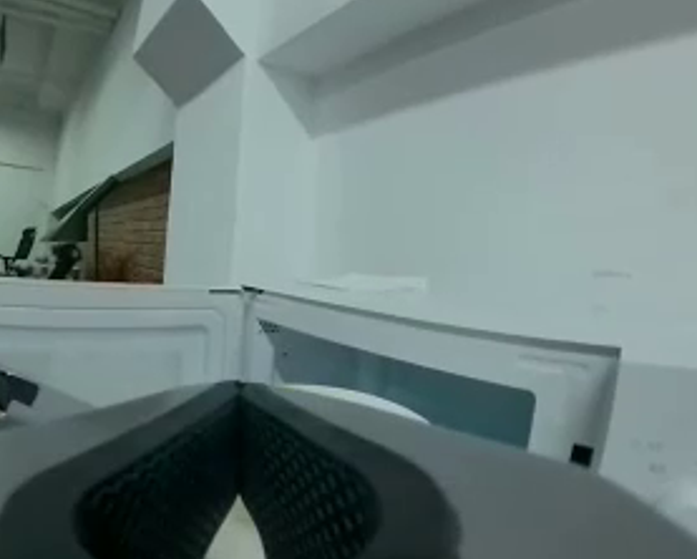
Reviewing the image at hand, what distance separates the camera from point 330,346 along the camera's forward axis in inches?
20.86

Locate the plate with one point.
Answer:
(356,404)

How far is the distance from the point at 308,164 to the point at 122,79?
1.81 meters

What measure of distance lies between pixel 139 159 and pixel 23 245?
4.20 metres

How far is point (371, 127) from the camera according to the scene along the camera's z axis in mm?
735

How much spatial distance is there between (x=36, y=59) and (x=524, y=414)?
4.93 metres

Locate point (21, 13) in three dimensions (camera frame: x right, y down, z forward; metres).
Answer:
(-2.485, -2.019, 1.776)

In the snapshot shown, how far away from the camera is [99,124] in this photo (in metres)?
2.15

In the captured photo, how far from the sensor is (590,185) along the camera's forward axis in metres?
0.49

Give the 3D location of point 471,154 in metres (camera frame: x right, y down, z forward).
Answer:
(0.206, -0.194, 0.602)

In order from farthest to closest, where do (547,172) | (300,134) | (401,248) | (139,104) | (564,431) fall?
(139,104) > (300,134) > (401,248) > (547,172) > (564,431)

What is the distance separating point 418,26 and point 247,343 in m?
0.63

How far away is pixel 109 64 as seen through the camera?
2.12 metres

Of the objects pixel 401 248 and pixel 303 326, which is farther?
pixel 401 248

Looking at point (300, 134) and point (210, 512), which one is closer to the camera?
point (210, 512)

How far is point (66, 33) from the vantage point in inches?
96.97

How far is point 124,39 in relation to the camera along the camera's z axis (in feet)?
6.10

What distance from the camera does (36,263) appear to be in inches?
112.22
